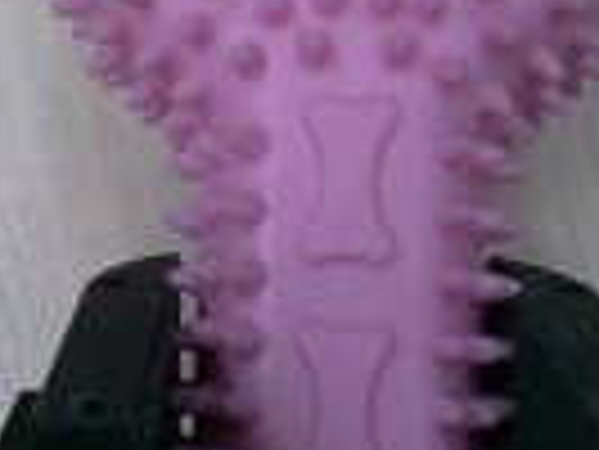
Along the camera's viewing axis, the pink spiky bone-shaped toy at (x=340, y=195) is 0.07 m out.
Along the camera's viewing axis, the spot at pixel (x=340, y=96) is 0.07 m out.
Along the camera's viewing axis, the spot at pixel (x=326, y=182) is 0.07 m out.
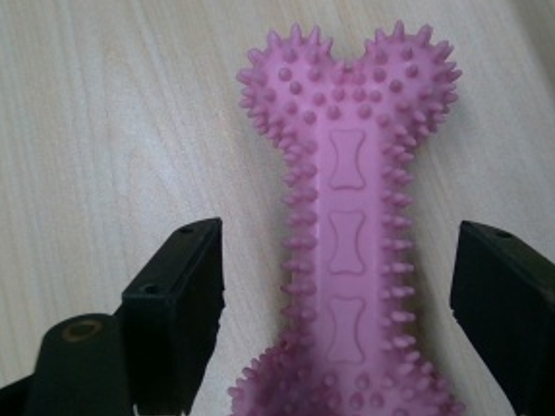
Along the camera's viewing axis, the spot at pixel (x=300, y=306) is 0.10 m out.
Along the camera's viewing axis, the spot at pixel (x=153, y=300) is 0.07 m out.
Along the camera's viewing axis, the spot at pixel (x=221, y=49) is 0.14 m out.
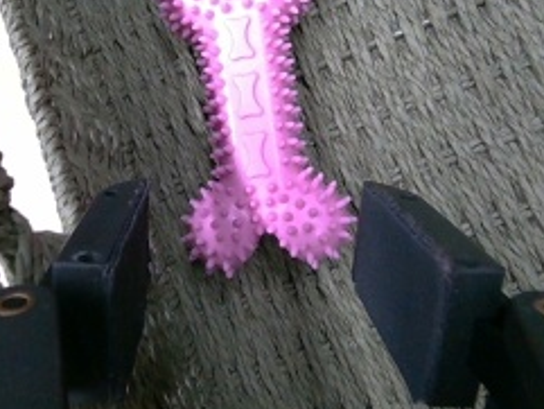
Along the camera's viewing axis, the pink spiked bone-shaped toy at (x=256, y=107) is 0.16 m out.
Along the camera's viewing axis, the spot at pixel (x=188, y=150) is 0.20 m out.
Along the camera's viewing axis, the spot at pixel (x=163, y=270) is 0.19 m out.
